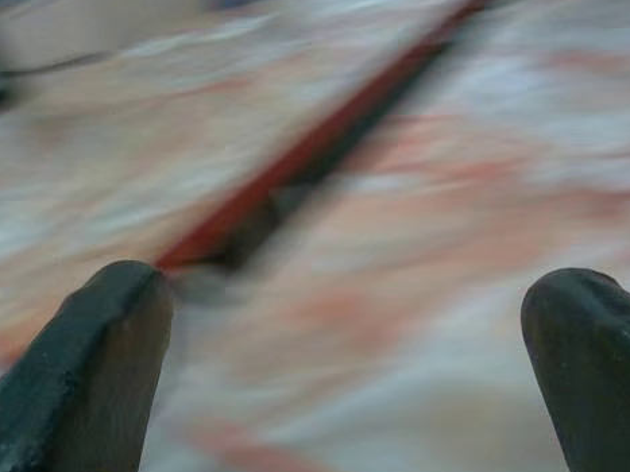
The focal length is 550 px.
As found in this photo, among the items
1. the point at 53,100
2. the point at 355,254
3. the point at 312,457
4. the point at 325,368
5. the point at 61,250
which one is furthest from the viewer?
the point at 53,100

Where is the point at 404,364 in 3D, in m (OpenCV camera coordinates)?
(0.029, 0.042, 0.180)

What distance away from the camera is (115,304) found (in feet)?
0.260

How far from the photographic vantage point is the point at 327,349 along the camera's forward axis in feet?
0.646

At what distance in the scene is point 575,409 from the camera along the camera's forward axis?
8.3 centimetres

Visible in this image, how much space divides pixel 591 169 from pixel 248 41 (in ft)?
1.920

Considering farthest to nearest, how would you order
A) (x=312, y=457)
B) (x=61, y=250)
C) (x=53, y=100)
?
(x=53, y=100), (x=61, y=250), (x=312, y=457)

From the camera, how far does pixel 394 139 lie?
0.327 meters

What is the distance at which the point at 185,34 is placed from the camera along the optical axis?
0.932 m

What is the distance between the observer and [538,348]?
0.318 ft

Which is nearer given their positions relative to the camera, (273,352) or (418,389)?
(418,389)

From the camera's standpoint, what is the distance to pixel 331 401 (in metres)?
0.177

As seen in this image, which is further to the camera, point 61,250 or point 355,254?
point 61,250

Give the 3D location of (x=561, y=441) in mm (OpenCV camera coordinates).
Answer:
(40, 34, 88)

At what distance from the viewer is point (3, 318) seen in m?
0.306

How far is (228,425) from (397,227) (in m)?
0.114

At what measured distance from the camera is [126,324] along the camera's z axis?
77 millimetres

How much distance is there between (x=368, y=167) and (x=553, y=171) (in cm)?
9.8

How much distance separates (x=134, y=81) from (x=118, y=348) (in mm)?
731

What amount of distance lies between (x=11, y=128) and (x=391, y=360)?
0.717 metres

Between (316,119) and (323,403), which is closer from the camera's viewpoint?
(323,403)

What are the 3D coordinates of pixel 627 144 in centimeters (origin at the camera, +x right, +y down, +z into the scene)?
(14.1, -4.1, 24.9)

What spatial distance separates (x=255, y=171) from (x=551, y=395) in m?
0.290
